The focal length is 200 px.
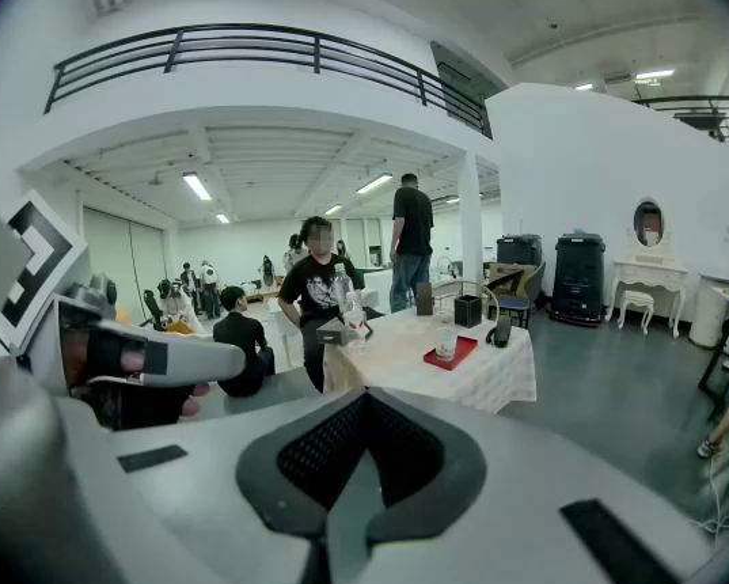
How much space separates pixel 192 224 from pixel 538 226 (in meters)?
6.887

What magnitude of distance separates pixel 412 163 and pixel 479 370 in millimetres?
3895

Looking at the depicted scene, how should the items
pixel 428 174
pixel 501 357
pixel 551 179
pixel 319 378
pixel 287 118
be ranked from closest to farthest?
pixel 501 357 → pixel 319 378 → pixel 287 118 → pixel 551 179 → pixel 428 174

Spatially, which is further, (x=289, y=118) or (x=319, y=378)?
(x=289, y=118)

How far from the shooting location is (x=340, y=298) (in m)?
0.907

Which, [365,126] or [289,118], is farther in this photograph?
[365,126]

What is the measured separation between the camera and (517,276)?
205.0cm

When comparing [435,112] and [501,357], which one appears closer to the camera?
[501,357]

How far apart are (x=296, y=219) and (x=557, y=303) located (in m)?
5.662

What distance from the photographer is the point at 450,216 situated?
5.205 meters

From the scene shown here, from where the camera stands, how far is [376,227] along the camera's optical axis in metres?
5.422

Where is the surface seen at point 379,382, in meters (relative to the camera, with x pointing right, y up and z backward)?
(0.040, -0.249, -0.542)

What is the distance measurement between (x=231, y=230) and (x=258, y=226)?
686 millimetres

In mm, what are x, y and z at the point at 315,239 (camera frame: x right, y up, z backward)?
(-315, 334, -1272)

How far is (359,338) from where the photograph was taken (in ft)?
2.284

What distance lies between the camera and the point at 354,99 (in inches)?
61.68

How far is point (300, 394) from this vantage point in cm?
152.8

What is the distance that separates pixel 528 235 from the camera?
2.220m

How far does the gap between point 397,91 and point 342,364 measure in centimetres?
311.6

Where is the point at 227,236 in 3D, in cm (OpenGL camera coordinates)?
(-339.3, 132.6, -444.5)

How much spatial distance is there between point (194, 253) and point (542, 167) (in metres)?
7.069

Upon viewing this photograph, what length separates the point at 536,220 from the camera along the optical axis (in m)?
2.371

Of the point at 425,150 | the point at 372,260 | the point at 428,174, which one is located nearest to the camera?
the point at 425,150
